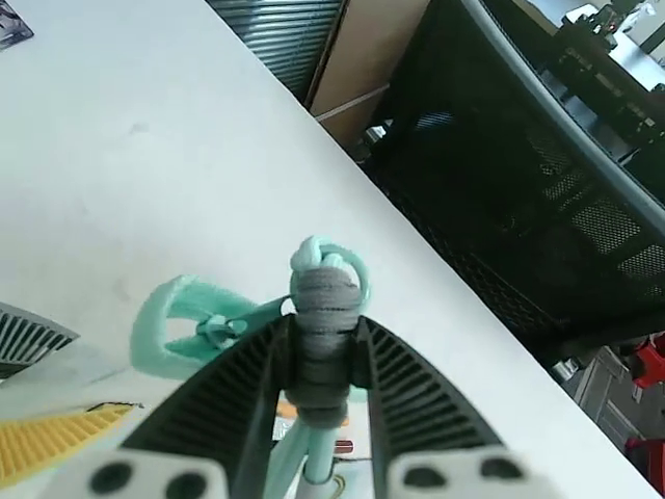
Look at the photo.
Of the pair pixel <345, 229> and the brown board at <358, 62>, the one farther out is the brown board at <358, 62>.
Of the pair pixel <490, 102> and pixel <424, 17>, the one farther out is pixel <424, 17>.
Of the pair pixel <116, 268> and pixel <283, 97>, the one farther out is pixel <283, 97>.
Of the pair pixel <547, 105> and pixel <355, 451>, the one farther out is pixel <547, 105>.
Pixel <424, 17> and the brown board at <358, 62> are 28 cm apart.
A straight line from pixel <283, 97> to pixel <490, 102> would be 24 cm long.
